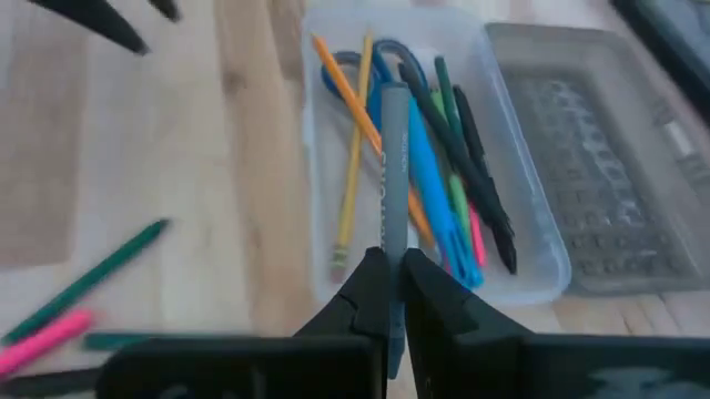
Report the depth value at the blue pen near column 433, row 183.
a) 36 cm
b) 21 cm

b)

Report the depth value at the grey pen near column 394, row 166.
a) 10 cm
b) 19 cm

a)

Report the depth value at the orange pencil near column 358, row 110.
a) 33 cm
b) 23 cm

b)

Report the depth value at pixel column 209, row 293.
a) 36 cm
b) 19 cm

b)

